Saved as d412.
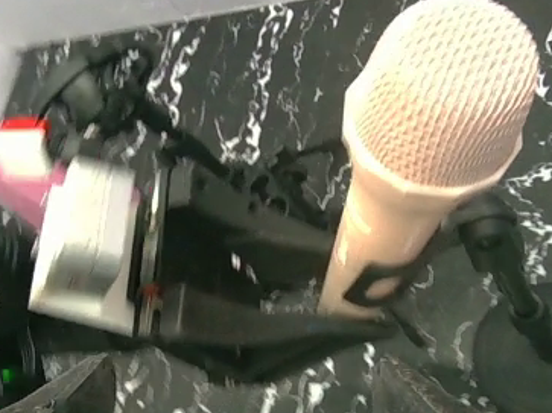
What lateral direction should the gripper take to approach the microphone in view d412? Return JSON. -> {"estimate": "right"}
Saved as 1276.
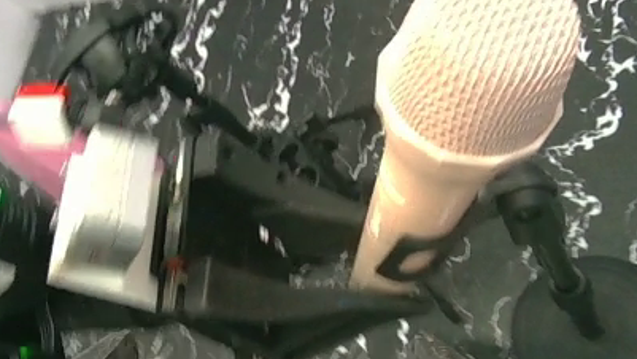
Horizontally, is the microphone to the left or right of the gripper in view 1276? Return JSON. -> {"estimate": "right"}
